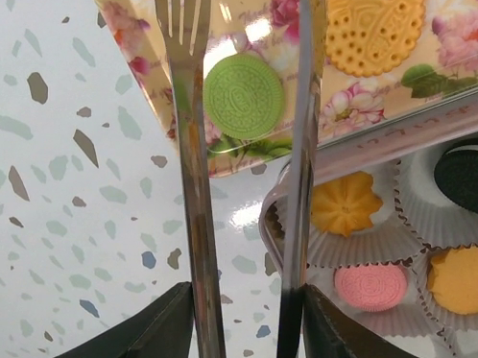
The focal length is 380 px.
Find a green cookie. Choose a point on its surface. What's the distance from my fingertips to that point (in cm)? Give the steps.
Where the fingertips would meet: at (246, 290), depth: about 14.8 cm
Green cookie: at (244, 96), depth: about 20.1 cm
Ahead = object depth - fingertip depth = 20.1 - 14.8 = 5.3 cm
Right of the fingertips: about -0.4 cm
Down from the fingertips: about -9.5 cm
Distance = sqrt(ahead^2 + right^2 + down^2) = sqrt(5.3^2 + (-0.4)^2 + (-9.5)^2) = 10.9 cm
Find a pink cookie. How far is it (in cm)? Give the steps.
Pixel: (371, 288)
Edge pixels: (335, 287), (407, 287)
Size in pixels = 407 - 335 = 72 px
Physical size: about 4.4 cm
Depth = focal length * physical size / size in pixels = 380 * 4.4 / 72 = 23.2 cm
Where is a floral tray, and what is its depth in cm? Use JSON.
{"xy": [367, 102], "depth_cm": 19.4}
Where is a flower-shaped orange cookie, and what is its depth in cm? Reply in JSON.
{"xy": [346, 202], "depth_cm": 20.7}
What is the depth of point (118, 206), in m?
0.27
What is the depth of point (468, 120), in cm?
15.1
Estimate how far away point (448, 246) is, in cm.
18.9
